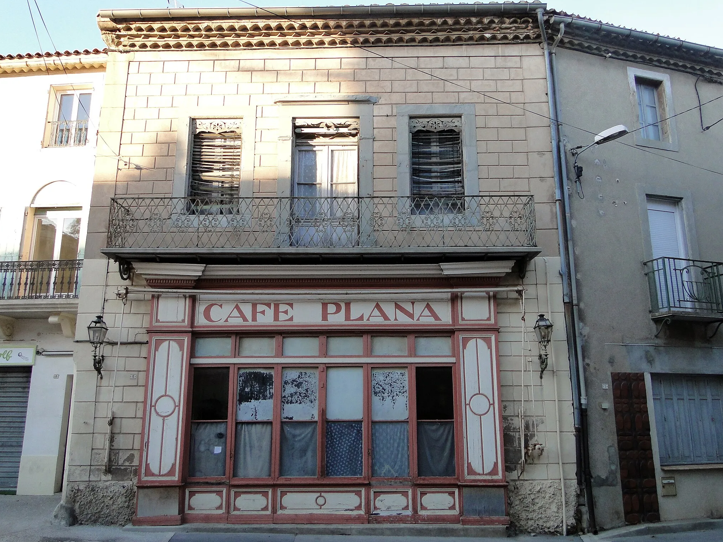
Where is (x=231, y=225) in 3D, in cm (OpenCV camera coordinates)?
(-210, -74, 956)

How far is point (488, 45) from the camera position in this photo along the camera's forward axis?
10.3m

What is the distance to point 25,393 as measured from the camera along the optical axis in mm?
12350

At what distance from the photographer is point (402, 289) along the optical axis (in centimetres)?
914

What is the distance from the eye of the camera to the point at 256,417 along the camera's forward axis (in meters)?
8.95

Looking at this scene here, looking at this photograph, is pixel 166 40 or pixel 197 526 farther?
pixel 166 40

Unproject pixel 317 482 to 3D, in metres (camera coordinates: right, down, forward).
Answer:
(-0.64, 3.09, 8.60)

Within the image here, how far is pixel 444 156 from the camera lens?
1011 centimetres

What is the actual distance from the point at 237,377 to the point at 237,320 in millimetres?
864

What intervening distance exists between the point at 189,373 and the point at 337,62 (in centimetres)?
578

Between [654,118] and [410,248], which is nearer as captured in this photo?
[410,248]

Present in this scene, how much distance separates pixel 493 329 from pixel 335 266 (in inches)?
102

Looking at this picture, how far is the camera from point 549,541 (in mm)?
8224

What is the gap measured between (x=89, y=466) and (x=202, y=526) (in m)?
1.98

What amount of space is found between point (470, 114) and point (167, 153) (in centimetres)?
518

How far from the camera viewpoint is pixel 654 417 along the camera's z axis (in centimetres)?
928

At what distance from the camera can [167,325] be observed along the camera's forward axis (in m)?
9.05

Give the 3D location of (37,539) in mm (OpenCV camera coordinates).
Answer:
(-4423, 3671, 8045)

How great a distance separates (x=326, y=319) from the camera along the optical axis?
29.9 feet

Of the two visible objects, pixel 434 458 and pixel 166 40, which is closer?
pixel 434 458

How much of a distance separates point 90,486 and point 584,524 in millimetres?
7246
